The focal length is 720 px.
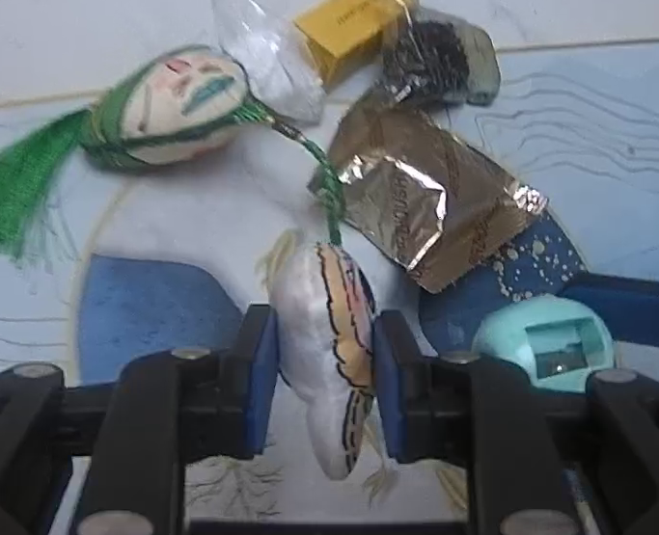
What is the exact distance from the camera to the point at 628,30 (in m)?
0.459

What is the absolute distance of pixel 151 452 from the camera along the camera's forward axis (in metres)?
0.079

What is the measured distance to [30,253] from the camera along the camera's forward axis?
275 millimetres

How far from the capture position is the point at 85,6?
0.337 m

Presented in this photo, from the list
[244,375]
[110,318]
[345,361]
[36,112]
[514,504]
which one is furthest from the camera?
[36,112]

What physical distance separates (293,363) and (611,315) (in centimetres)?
8.4

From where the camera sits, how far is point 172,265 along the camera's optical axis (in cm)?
29.0

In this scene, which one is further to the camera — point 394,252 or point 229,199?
point 229,199

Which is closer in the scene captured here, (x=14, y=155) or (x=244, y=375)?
(x=244, y=375)

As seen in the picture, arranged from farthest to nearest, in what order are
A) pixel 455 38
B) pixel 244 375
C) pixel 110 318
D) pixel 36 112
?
pixel 455 38
pixel 36 112
pixel 110 318
pixel 244 375

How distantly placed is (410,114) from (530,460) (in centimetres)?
26.8

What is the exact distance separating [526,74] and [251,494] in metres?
0.284

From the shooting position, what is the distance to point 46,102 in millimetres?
307

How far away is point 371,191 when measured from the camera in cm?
29.1

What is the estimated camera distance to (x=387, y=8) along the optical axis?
0.350 meters

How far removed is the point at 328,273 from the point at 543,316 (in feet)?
0.173

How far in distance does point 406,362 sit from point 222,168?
0.216 metres

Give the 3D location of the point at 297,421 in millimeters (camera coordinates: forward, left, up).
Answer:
(275, 12, -60)

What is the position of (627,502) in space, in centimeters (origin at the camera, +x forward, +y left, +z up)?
(7.7, -3.5, -2.9)

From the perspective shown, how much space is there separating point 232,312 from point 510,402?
20.4 centimetres

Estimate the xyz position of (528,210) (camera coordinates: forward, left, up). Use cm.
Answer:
(33.4, -9.5, 2.6)

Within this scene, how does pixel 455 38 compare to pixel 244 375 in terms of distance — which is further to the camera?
pixel 455 38

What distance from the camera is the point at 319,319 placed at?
0.150m
